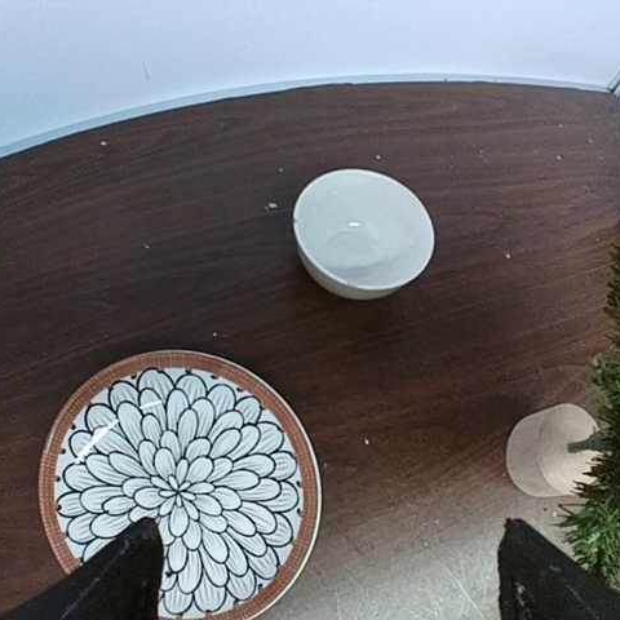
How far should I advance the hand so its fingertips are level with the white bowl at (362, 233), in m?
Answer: Looks like 0.329 m.
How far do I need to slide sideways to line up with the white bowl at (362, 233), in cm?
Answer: Approximately 2.7 cm to the right.
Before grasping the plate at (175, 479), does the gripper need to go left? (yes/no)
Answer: Yes.
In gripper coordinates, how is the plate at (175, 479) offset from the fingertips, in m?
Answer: It's 0.116 m to the left, 0.141 m down and 0.157 m forward.
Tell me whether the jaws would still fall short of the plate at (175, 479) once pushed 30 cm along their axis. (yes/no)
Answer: No.
